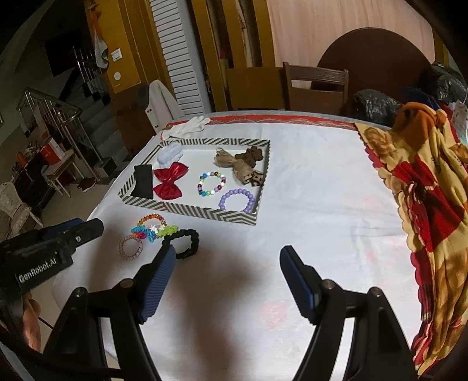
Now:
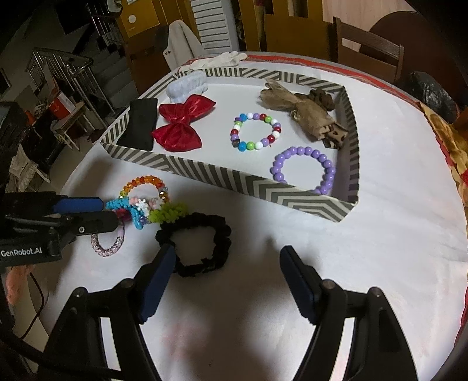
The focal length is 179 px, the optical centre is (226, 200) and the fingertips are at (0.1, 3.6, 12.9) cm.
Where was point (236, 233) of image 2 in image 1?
[202, 236]
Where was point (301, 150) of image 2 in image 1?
[236, 191]
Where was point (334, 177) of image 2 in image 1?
[254, 202]
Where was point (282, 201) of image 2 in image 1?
[222, 218]
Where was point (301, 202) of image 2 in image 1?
[230, 217]
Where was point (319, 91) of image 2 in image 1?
[252, 148]
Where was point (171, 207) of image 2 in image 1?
[169, 227]
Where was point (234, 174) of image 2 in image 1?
[198, 208]
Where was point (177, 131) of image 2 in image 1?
[167, 187]
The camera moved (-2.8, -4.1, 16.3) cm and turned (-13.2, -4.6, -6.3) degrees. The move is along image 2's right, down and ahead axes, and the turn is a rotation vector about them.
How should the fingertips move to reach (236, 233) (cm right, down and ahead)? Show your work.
Match in image 1: (202, 236)
Lens distortion: small
Corrected for the turn = (202, 236) rotated by (13.2, 4.6, 6.3) degrees = (215, 192)
Parallax in y = 192 − 233 = -41 px
Pixels from centre = 192 − 200 = -8 px
Depth = (focal length × move down − pixels from centre × move ahead) / parallax = (179 × (-4.1) − (-8) × 16.3) / (-41) = (-733.9 − (-130.4)) / (-41) = -603.5 / (-41) = 14.7 cm
Right of the camera = (x − centre x) × depth / focal length = (236 − 226) × 14.7 / 179 = 0.8 cm
Down from the camera = (y − centre y) × depth / focal length = (233 − 200) × 14.7 / 179 = 2.7 cm
From the fingertips = (right, down, depth) − fingertips = (0.8, 2.7, 14.7) − (0.1, 3.6, 12.9) = (0.7, -0.9, 1.8) cm
Between the fingers? no
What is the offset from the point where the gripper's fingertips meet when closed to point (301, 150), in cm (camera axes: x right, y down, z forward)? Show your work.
Match in image 1: (236, 191)
Lens distortion: too large to triangulate
Estimated depth ≈ 17.7 cm
Right of the camera ≈ 8.2 cm
Down from the camera ≈ -5.4 cm
From the fingertips = (right, down, depth) − fingertips = (8.2, -5.4, 17.7) − (0.1, 3.6, 12.9) = (8.1, -9.0, 4.8) cm
Between the fingers? no
